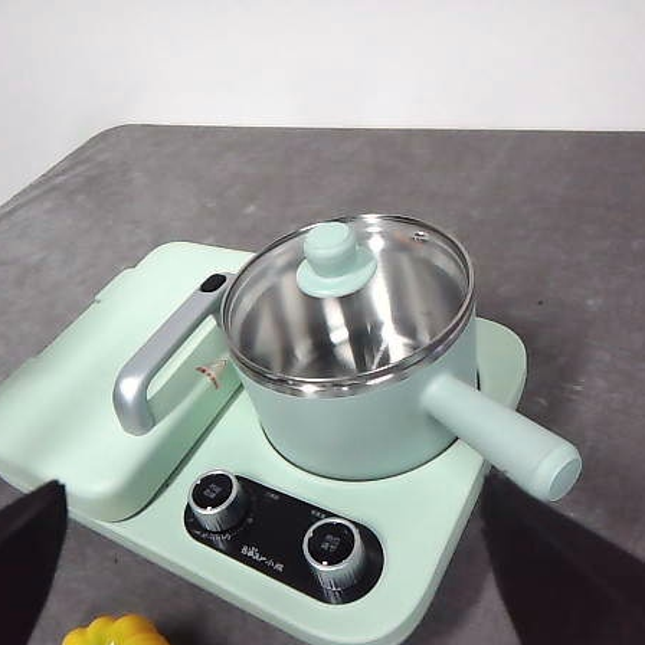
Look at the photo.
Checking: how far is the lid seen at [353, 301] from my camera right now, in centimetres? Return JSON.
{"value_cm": 38.9}
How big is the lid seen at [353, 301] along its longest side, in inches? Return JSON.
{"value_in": 6.0}
